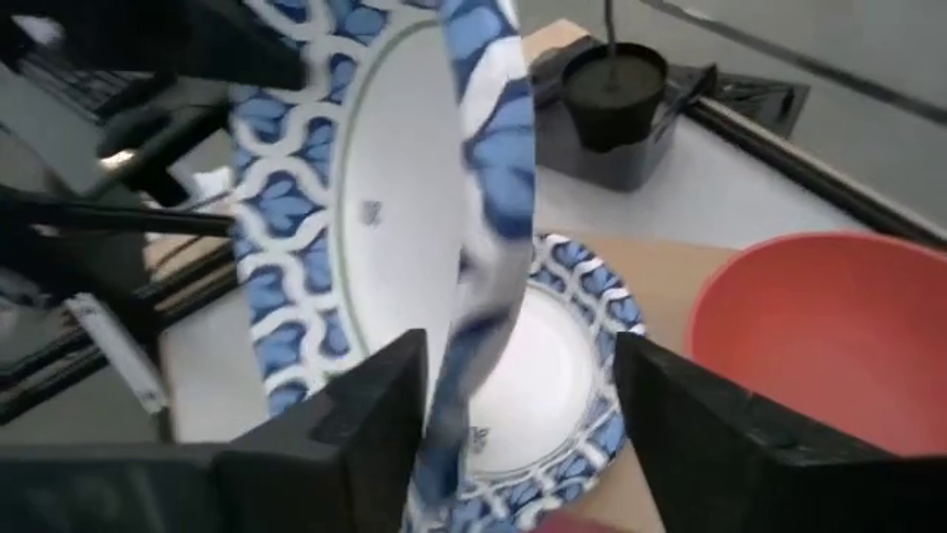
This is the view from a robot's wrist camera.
Query: From the wrist camera, does the red bowl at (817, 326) show up left or right of the gripper? Use a full sentence.
Result: With the gripper as reference, the red bowl sits to the right.
Query: how far do I still have to push forward to be even with the red bowl
In cm, please. Use a full sentence.
Result: Measured along the approach axis, the fingertips are short of the red bowl by 14.5 centimeters.
